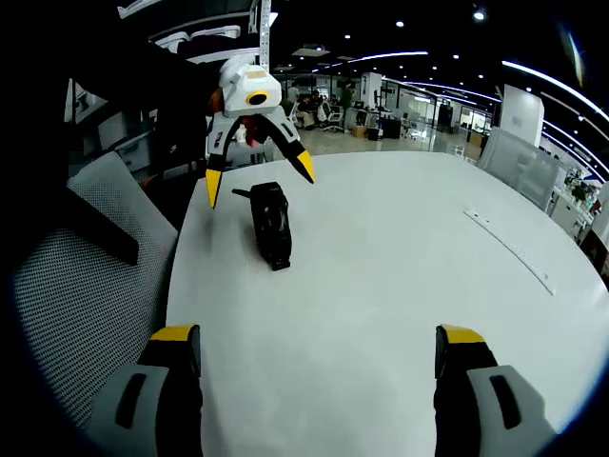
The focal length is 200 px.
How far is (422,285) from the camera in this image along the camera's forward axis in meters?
0.225

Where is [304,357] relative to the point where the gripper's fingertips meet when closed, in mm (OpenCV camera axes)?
(-11, 54, 38)

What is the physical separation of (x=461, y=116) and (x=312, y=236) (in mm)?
7202

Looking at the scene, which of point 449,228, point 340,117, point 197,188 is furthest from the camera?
point 340,117

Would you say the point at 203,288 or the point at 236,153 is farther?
the point at 236,153

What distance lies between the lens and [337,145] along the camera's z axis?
351.8 cm

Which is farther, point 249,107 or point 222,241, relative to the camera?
point 222,241

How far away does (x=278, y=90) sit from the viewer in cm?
19.7

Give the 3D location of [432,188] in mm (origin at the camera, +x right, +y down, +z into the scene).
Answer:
(317, -118, 456)

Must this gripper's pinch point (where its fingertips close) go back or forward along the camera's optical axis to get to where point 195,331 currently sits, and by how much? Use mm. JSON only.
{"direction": "back", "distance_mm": 37}

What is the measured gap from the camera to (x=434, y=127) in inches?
183.07

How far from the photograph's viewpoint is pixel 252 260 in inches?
10.45

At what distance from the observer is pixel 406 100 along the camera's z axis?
460.0 cm

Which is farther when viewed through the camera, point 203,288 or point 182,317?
point 203,288

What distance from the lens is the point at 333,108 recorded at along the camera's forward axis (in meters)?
4.567

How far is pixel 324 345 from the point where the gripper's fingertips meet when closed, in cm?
6.7

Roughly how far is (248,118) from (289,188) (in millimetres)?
207

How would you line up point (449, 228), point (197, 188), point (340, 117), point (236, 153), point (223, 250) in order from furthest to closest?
point (340, 117), point (236, 153), point (197, 188), point (449, 228), point (223, 250)

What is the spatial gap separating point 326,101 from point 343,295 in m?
5.452

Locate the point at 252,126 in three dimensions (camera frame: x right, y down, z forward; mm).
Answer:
(-89, -161, 262)

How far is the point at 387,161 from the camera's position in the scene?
61.5cm

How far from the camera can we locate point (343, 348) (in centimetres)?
17.0

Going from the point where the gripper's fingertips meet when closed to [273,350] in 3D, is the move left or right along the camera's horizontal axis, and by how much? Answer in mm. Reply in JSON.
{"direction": "left", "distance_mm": 41}

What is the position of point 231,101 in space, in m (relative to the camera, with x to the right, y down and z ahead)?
(-0.094, -0.155, 0.186)

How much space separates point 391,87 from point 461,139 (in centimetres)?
259.6

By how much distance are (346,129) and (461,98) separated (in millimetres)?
4486

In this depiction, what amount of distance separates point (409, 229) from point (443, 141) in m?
5.503
